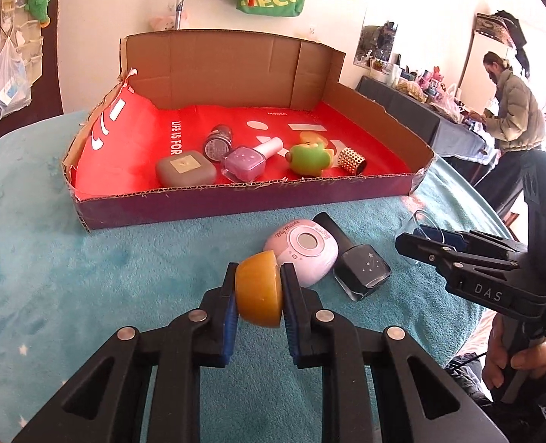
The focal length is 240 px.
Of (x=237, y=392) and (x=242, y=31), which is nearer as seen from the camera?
(x=237, y=392)

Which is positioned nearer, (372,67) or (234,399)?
(234,399)

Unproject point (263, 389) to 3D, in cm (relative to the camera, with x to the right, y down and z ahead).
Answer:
(-0.4, 9.1, 10.4)

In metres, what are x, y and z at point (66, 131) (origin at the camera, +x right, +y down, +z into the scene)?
(-0.339, -0.144, 0.252)

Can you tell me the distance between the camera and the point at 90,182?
14.3cm

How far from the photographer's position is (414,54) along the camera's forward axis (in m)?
1.195

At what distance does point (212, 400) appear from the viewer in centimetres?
9.4

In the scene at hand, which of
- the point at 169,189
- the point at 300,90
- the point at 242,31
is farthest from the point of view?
the point at 300,90

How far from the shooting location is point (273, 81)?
355 mm

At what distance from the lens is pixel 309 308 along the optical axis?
87 millimetres

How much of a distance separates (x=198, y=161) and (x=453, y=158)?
60.87 inches

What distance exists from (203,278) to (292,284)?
7.3cm

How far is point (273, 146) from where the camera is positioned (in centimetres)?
24.4

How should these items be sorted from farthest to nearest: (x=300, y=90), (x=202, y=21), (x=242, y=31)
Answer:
(x=202, y=21) > (x=300, y=90) > (x=242, y=31)

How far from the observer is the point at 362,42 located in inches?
42.90

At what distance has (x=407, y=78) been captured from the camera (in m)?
1.184

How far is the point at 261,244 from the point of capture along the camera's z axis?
0.178 metres

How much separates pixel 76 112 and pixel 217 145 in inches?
14.96

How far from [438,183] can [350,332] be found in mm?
376

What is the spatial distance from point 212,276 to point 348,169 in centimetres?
20.2

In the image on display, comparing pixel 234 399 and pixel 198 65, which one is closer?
pixel 234 399

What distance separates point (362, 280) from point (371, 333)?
78 millimetres

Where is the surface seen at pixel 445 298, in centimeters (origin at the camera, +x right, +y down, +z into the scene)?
(15.9, 7.3, 16.4)
